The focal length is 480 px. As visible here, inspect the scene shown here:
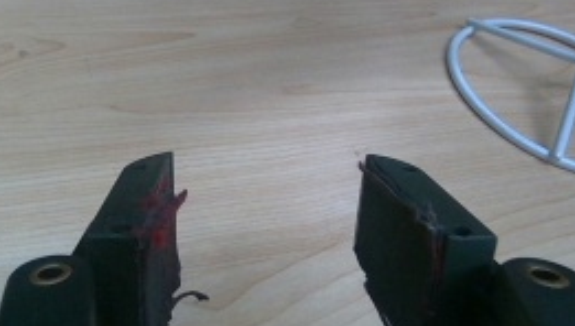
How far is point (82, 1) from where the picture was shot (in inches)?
10.50

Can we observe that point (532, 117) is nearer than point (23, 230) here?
No

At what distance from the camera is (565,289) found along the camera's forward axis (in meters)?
0.07

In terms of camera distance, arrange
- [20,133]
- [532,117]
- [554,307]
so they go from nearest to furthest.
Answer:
[554,307], [20,133], [532,117]

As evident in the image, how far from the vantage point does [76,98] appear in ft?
0.72

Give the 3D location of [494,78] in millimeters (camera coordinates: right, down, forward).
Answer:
(126, -52, 314)

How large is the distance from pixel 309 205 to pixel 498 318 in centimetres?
14.2

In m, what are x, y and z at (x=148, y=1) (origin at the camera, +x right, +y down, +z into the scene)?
(-0.084, -0.097, 0.282)

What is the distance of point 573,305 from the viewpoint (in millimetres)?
68

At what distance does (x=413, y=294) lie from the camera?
0.09 meters

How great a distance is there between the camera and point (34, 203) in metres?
0.18

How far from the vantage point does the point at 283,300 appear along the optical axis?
0.18 m

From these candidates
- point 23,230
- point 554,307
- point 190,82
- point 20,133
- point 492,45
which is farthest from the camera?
point 492,45

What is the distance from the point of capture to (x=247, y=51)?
27.3cm

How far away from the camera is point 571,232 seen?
0.802 feet

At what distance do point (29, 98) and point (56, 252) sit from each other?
8.5 centimetres

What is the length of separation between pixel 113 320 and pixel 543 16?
1.309 ft

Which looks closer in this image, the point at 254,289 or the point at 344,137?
the point at 254,289

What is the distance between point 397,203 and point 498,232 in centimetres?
16.1

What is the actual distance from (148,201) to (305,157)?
153 millimetres

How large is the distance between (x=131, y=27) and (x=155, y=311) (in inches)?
8.61

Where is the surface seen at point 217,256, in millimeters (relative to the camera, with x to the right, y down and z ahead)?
(-28, 37, 186)

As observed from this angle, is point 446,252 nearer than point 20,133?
Yes
